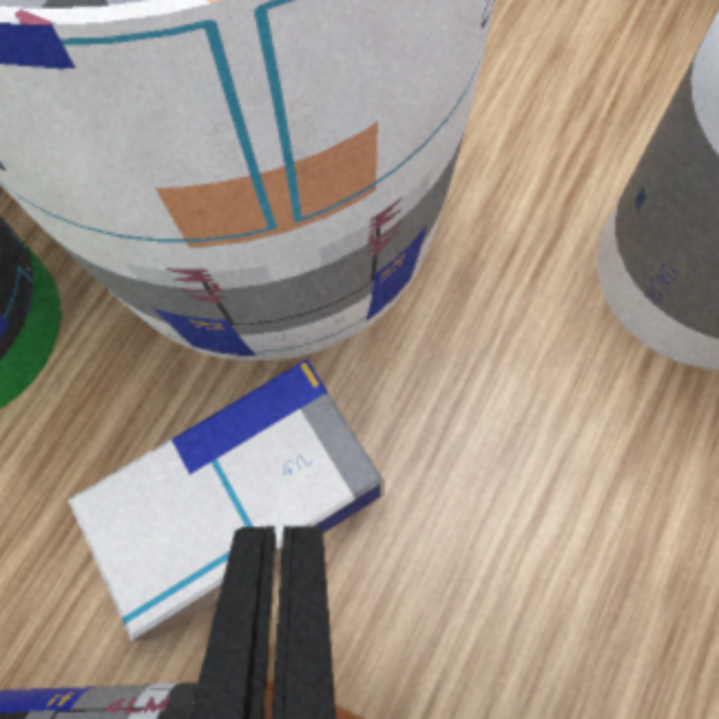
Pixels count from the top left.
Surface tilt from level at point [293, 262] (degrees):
87
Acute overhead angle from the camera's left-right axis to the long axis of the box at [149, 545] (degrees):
32
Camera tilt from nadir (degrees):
19
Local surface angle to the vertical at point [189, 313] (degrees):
4
